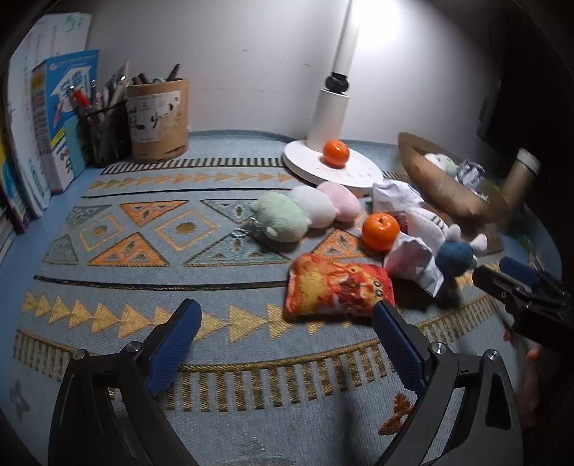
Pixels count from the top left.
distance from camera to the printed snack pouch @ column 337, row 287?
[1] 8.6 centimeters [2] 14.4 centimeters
2
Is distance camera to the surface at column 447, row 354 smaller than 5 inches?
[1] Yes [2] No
1
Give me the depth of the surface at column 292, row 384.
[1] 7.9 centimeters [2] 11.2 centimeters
2
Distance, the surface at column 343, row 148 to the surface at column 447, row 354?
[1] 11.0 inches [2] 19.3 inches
1
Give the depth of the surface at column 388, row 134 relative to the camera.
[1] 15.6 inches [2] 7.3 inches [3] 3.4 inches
1
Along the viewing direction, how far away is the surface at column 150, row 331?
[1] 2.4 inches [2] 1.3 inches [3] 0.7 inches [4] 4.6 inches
4
